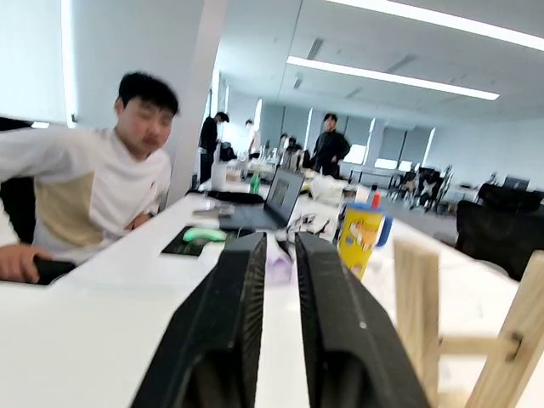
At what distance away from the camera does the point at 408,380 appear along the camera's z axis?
0.156ft

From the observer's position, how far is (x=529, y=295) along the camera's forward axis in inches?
10.42

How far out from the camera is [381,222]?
61.6cm

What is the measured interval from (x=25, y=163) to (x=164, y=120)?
0.387 m

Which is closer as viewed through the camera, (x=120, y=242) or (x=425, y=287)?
(x=425, y=287)

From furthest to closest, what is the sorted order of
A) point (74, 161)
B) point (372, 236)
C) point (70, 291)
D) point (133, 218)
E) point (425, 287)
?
1. point (133, 218)
2. point (74, 161)
3. point (372, 236)
4. point (70, 291)
5. point (425, 287)

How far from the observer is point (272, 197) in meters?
1.190

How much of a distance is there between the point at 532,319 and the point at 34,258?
2.802ft

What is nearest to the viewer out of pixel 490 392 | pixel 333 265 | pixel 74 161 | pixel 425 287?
pixel 333 265

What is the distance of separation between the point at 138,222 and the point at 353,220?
756 millimetres

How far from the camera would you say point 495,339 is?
25.8cm

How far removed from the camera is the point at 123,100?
2.705ft

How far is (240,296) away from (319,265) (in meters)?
0.022

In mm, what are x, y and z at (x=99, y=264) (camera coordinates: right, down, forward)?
(-397, 94, 577)

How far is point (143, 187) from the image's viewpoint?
91.8 centimetres

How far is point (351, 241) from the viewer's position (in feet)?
2.025

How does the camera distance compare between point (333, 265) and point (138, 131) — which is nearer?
point (333, 265)

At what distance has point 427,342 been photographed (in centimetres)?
22.2

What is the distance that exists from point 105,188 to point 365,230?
79.9cm

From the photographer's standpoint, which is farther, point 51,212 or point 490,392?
point 51,212

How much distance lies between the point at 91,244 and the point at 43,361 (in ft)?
1.998

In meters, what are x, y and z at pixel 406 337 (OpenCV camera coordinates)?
(0.118, 0.104, 0.236)

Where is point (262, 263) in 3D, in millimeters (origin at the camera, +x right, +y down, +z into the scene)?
(-5, 13, 85)
